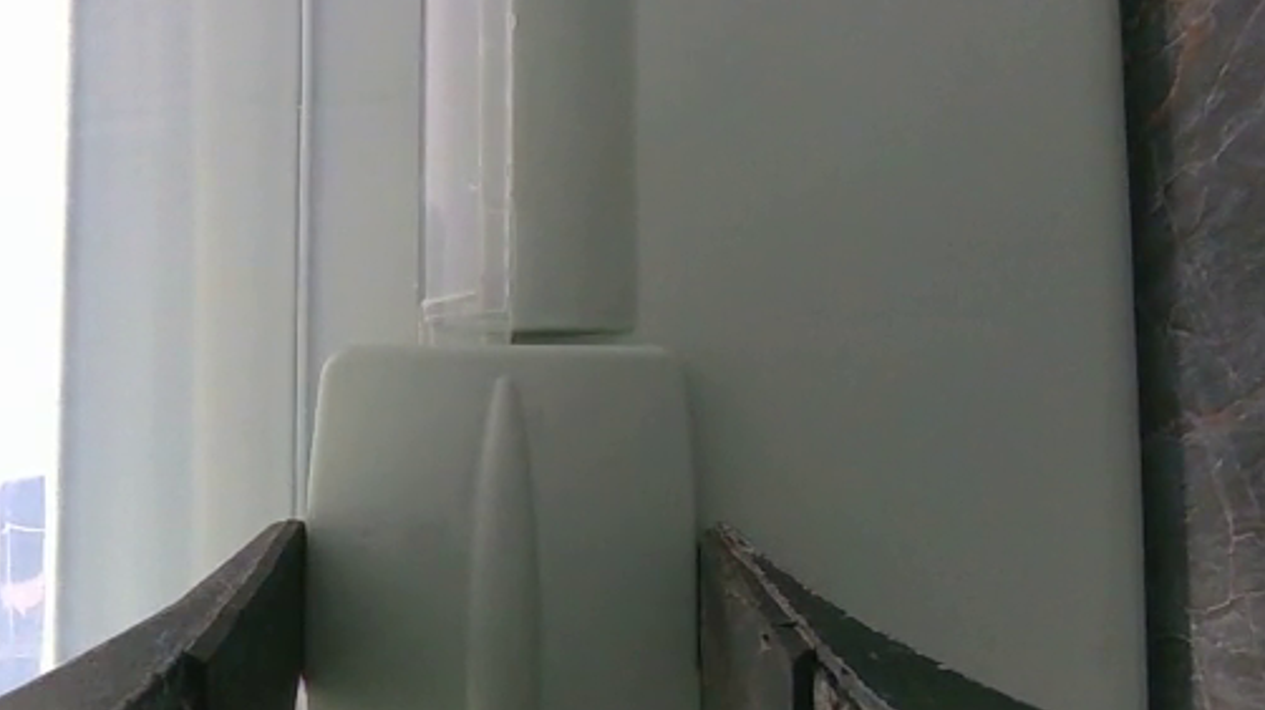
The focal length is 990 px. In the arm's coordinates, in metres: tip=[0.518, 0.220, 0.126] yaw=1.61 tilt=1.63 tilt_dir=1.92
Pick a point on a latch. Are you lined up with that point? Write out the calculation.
Latch: pixel (497, 693)
Where the gripper would land, going straight down: (1216, 585)
Error right in the image ≈ -0.021 m
Error up in the image ≈ -0.003 m
Image right, in the arm's axes = (cos(yaw), sin(yaw)) = (cos(1.61), sin(1.61)) = (-0.039, 0.999)
Image up, in the arm's axes = (-sin(yaw), cos(yaw)) = (-0.999, -0.039)
Move = error right · image right + error up · image up = -0.021 · (-0.039, 0.999) + (-0.003) · (-0.999, -0.039) = (0.004, -0.021) m
Goal = tip + move = (0.518, 0.220) + (0.004, -0.021) = (0.522, 0.199) m
Distance to move = √(0.004² + (-0.021)²) = 0.021 m
Lined up (within 0.02 m)? 0.021 ≥ 0.02, so no
